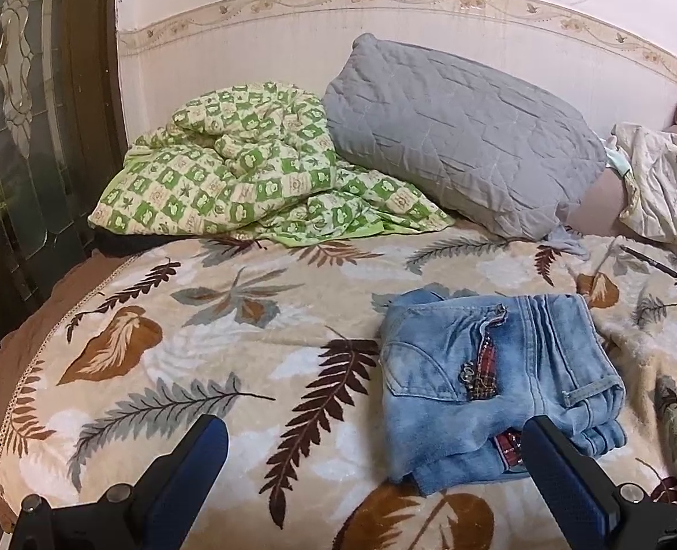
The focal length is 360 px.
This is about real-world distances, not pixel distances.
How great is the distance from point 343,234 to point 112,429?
45.4 cm

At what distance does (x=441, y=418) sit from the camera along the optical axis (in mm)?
222

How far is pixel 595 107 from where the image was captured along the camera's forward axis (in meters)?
0.757

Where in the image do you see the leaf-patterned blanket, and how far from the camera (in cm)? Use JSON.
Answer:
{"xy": [235, 358], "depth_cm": 35.7}

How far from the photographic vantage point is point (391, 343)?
305 millimetres

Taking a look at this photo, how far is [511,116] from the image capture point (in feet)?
1.908

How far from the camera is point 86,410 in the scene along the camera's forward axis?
0.290 metres

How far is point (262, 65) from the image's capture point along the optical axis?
90.3 centimetres

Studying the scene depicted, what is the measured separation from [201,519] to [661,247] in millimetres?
1007

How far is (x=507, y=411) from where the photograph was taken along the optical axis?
208 mm

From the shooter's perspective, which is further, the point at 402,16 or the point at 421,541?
the point at 402,16

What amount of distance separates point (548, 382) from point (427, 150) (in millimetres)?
467

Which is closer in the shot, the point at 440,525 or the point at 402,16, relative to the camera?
the point at 440,525

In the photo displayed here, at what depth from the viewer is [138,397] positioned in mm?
310

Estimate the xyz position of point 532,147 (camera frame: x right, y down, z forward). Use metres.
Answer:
(0.353, -0.250, 0.562)

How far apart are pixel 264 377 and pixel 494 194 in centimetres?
47.3

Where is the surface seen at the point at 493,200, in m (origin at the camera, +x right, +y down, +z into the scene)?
(0.264, -0.135, 0.564)

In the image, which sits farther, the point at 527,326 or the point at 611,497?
the point at 527,326
